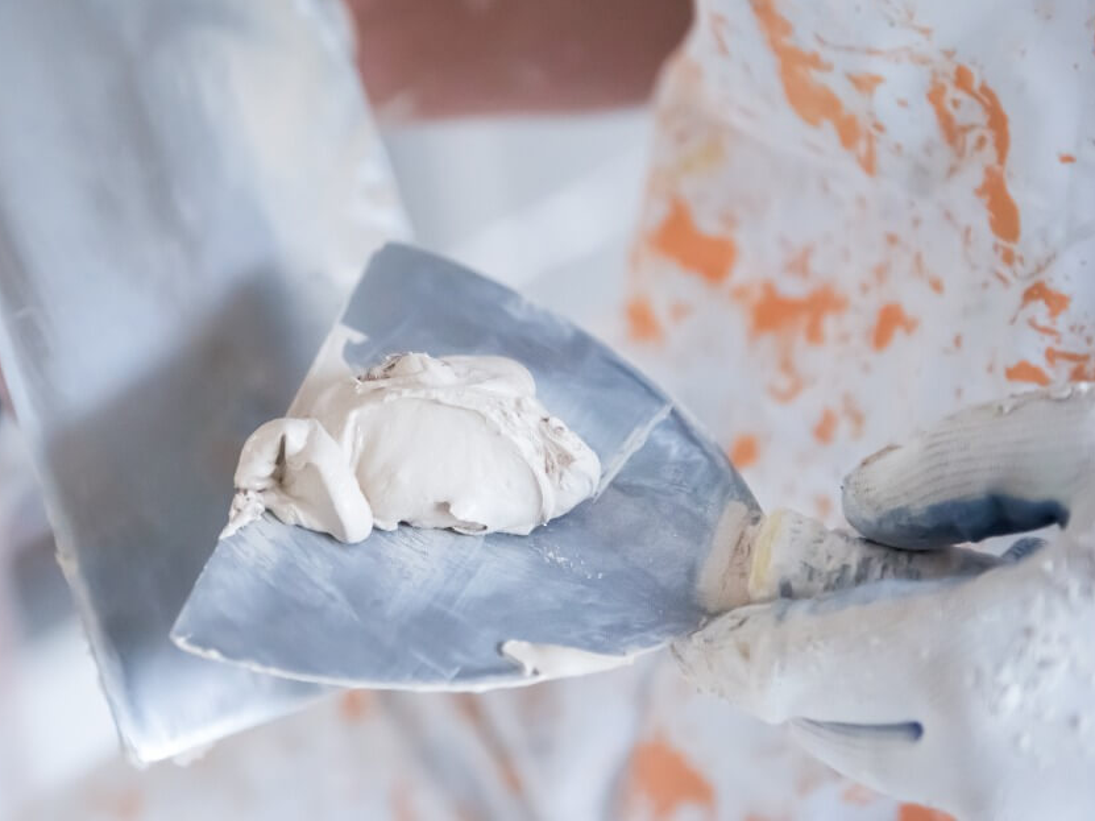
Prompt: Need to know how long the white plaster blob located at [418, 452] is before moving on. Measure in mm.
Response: 71mm.

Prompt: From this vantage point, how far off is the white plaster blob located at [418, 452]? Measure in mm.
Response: 309mm.

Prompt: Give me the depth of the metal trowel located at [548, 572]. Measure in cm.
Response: 31.0cm.

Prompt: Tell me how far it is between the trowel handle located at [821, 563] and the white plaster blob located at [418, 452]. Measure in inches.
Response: 3.2in.

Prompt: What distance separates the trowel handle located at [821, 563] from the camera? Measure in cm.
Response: 28.7cm.

